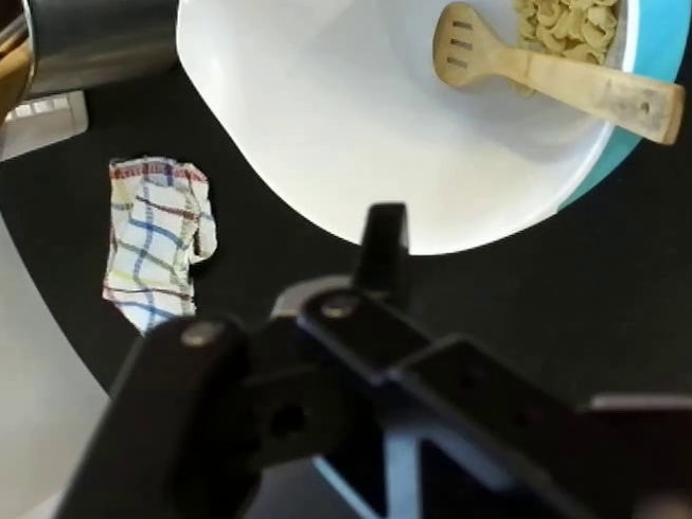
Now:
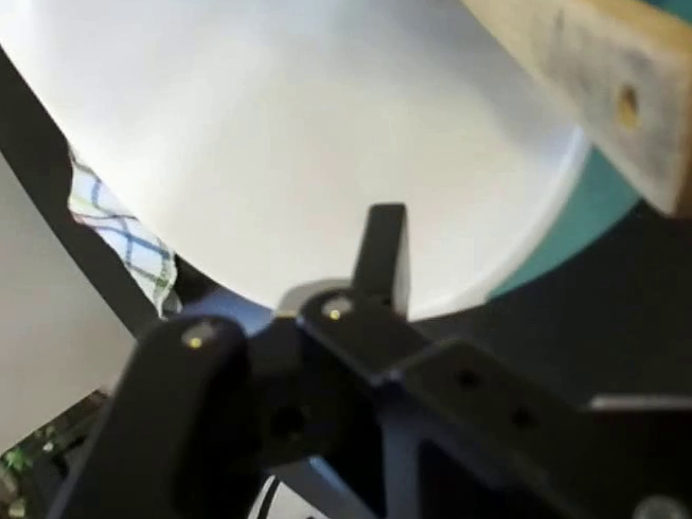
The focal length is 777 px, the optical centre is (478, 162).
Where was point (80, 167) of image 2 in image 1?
[122, 246]
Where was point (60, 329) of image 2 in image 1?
[27, 430]
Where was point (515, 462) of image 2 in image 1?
on the gripper
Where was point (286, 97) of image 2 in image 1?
[380, 149]
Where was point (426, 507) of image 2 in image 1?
on the gripper
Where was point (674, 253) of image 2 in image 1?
[623, 254]
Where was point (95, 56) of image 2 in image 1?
[267, 117]
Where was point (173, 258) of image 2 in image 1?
hidden
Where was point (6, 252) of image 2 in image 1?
out of view
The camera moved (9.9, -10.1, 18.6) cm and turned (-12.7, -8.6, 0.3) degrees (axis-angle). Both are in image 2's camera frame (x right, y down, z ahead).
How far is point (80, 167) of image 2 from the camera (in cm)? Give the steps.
Same point in image 1: (122, 246)
Lens distortion: small
Without the rotation = (122, 246) rotated by (12.7, 8.6, -0.3) degrees = (255, 74)
Shift in x = 255 - 80 = 175 px
Pixels from centre = 255 - 478 = -223 px
Depth = (focal length * move right - pixels from centre * move ahead) / shift = (777 * 9.9 - (-223) * 18.6) / 175 = (7692.3 - (-4147.8)) / 175 = 11840.1 / 175 = 67.7 cm
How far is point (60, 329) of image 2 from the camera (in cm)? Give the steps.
Same point in image 1: (27, 430)
Lens distortion: small
Without the rotation = (27, 430) rotated by (12.7, 8.6, -0.3) degrees = (189, 238)
Shift in x = 189 - 60 = 129 px
Pixels from centre = 189 - 478 = -289 px
Depth = (focal length * move right - pixels from centre * move ahead) / shift = (777 * 9.9 - (-289) * 18.6) / 129 = (7692.3 - (-5375.4)) / 129 = 13067.7 / 129 = 101.3 cm
